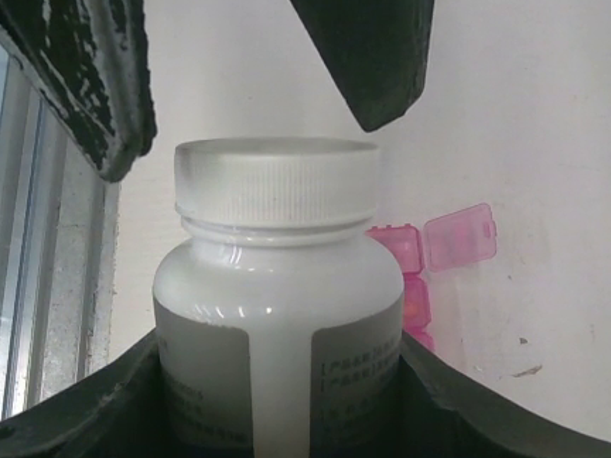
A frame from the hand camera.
> Would you say the spot at pixel [381, 208] lies more than 50 centimeters from where the camera is? Return a boolean.
False
> Is the spot at pixel [234, 122] nearer to the point the photo was taken from than the spot at pixel [379, 74]? Return a boolean.
False
> From where the camera is, is the spot at pixel [340, 307] the more distant one compared to the spot at pixel [234, 30]? Return a boolean.
False
> How far from the spot at pixel [301, 283] is the spot at pixel [379, 74]? Report lengths in cm.
5.7
> How far off is the spot at pixel [263, 110] from whoever took this picture? Report lengths in cm.
35.1
> How far does the spot at pixel [301, 283] lie from the point of view of this shot? Report lengths in cm.
9.2
